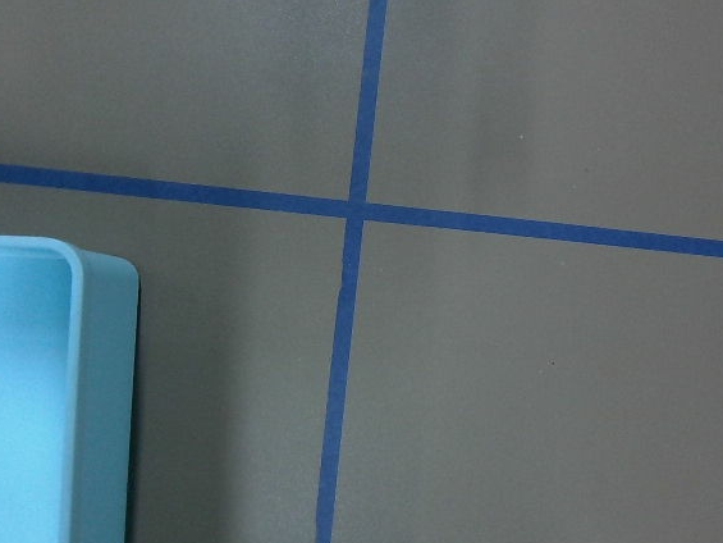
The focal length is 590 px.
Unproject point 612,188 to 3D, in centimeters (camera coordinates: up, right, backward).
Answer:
(5.0, 15.2, -35.4)

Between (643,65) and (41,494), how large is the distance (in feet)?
1.409

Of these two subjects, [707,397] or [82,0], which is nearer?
[82,0]

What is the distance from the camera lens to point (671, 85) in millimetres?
353

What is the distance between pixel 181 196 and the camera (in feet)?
1.112

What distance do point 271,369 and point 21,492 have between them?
0.153 meters

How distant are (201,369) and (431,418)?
0.453 ft

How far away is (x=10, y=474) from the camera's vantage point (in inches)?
13.12

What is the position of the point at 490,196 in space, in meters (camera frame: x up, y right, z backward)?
(0.045, 0.077, -0.349)

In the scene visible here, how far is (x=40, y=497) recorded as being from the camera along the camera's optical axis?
1.097 ft

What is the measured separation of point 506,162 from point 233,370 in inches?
7.94

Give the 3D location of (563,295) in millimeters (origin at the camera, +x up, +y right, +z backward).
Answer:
(-14, 122, -354)

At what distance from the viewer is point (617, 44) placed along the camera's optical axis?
351mm

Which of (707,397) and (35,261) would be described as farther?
(707,397)

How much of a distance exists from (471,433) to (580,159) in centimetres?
17.7

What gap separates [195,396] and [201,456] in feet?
0.116

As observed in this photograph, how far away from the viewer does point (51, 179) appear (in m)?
0.334

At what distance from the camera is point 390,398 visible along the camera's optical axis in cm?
35.0

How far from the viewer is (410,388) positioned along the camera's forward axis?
1.151ft

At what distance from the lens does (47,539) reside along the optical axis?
1.099 ft
